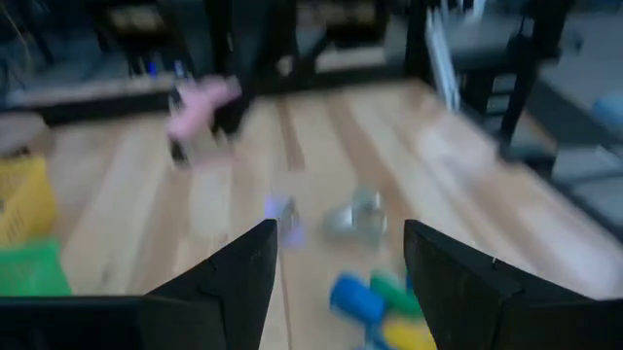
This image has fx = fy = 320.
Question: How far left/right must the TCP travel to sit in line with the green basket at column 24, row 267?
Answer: Left: 21.3 cm.

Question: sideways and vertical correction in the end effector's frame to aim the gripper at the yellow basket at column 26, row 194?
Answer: Left: 26.6 cm, then down: 5.3 cm.

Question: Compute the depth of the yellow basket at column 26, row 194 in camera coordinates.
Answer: 27.7 cm.

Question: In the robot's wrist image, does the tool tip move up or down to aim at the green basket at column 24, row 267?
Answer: Down.

